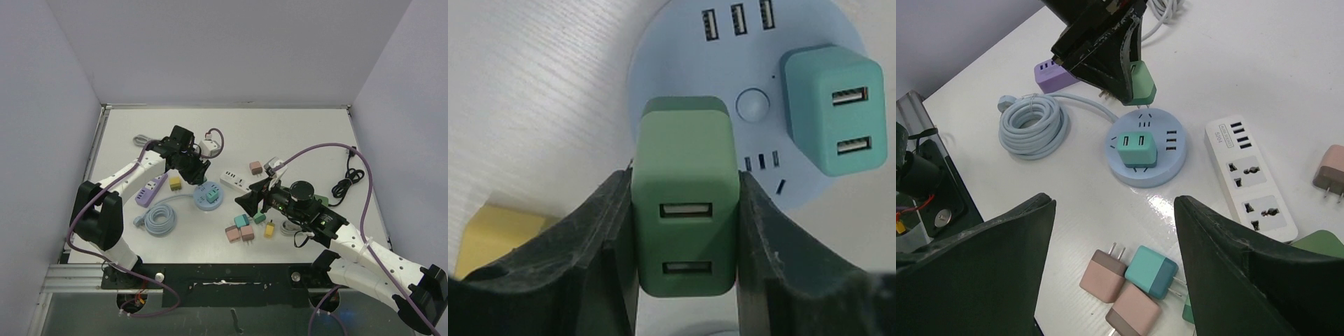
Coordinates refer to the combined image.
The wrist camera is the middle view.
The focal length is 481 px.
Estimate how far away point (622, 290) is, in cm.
8.9
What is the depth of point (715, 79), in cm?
20.0
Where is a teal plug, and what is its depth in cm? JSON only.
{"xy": [837, 106], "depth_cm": 16.1}
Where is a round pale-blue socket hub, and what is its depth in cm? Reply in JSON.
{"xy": [692, 58], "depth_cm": 19.6}
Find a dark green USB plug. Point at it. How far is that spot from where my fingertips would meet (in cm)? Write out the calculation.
Where the fingertips would meet: pixel (695, 176), depth ≈ 15.0 cm
Dark green USB plug: pixel (679, 156), depth ≈ 11.5 cm
Ahead = object depth - fingertip depth = 11.5 - 15.0 = -3.5 cm
Right of the fingertips ≈ -0.3 cm
Down from the fingertips ≈ -0.8 cm
Straight-line distance = sqrt(ahead^2 + right^2 + down^2) = sqrt((-3.5)^2 + (-0.3)^2 + (-0.8)^2) = 3.6 cm
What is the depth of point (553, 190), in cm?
23.6
